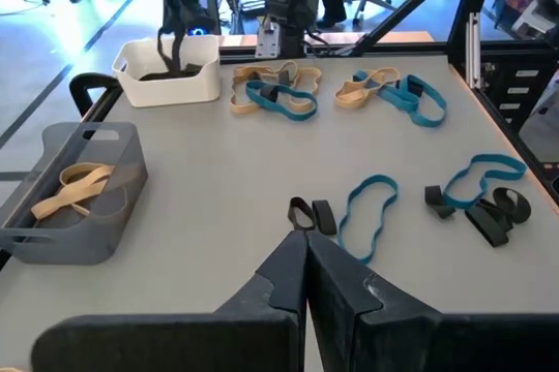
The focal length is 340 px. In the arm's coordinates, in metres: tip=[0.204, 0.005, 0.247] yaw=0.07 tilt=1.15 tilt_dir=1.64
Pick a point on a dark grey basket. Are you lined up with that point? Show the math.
Dark grey basket: pixel (68, 239)
Where the gripper would land if it went straight down: below the image
Gap right in the image ~ -0.237 m
Gap up in the image ~ 0.159 m
Image right, in the arm's axes = (cos(yaw), sin(yaw)) = (cos(0.07), sin(0.07)) = (0.998, 0.070)
Image up, in the arm's axes = (-sin(yaw), cos(yaw)) = (-0.070, 0.998)
Move = gap right * image right + gap up * image up = -0.237 * (0.998, 0.070) + 0.159 * (-0.070, 0.998) = (-0.248, 0.142) m
New position = tip + move = (0.204, 0.005) + (-0.248, 0.142) = (-0.044, 0.147) m
Distance to move = sqrt((-0.248)**2 + 0.142**2) = 0.286 m
Lined up (within 0.02 m)? 0.286 >= 0.02, so no
